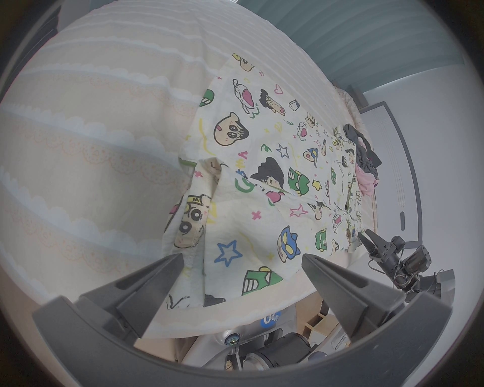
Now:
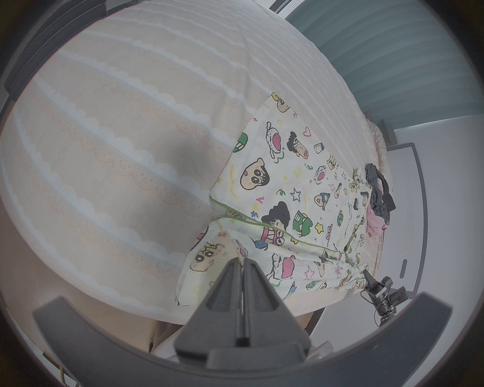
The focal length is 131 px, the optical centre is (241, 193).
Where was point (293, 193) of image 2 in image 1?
[279, 149]
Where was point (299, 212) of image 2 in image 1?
[291, 169]
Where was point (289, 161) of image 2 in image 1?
[266, 117]
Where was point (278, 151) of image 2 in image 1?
[252, 107]
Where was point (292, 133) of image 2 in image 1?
[262, 91]
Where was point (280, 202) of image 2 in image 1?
[268, 159]
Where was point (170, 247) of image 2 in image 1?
[138, 233]
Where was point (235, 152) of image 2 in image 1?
[201, 106]
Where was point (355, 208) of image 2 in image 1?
[344, 165]
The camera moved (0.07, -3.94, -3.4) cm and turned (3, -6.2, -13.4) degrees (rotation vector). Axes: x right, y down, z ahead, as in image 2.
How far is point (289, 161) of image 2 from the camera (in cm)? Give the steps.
Same point in image 1: (266, 117)
Lens distortion: too large to triangulate
Estimated depth ~ 21.6 cm
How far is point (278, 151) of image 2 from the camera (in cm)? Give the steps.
Same point in image 1: (252, 107)
Lens distortion: too large to triangulate
Estimated depth ~ 20.7 cm
